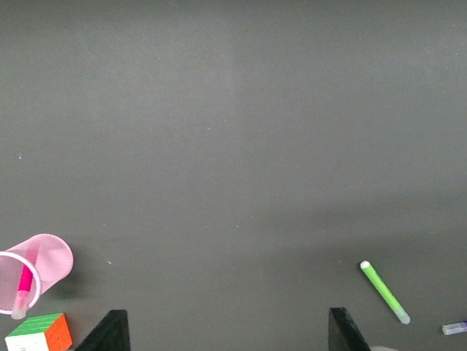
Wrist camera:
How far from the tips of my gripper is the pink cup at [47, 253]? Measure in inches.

17.7

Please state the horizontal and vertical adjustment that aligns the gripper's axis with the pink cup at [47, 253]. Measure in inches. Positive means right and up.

(-11.5, -1.8)

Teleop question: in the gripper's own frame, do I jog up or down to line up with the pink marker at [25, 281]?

down

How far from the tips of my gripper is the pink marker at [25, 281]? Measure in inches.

16.7

